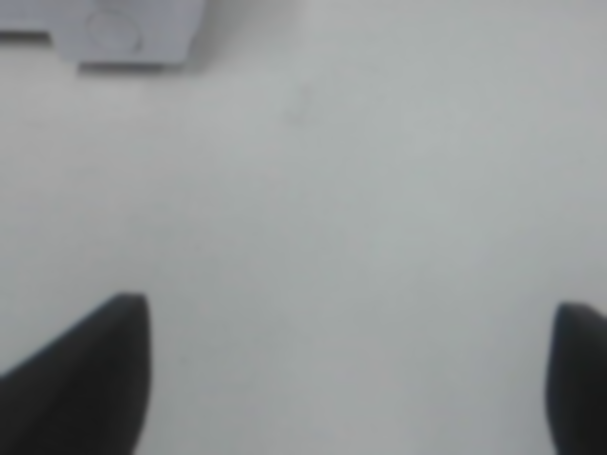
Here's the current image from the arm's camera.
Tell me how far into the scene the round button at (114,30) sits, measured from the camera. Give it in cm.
49.8
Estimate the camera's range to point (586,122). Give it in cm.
48.3
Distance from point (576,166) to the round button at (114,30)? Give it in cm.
33.1
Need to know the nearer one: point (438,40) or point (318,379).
point (318,379)
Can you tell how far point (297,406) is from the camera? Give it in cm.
36.8
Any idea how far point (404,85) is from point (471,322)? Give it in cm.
20.1
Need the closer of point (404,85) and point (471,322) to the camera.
point (471,322)
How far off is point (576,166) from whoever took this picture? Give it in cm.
45.9
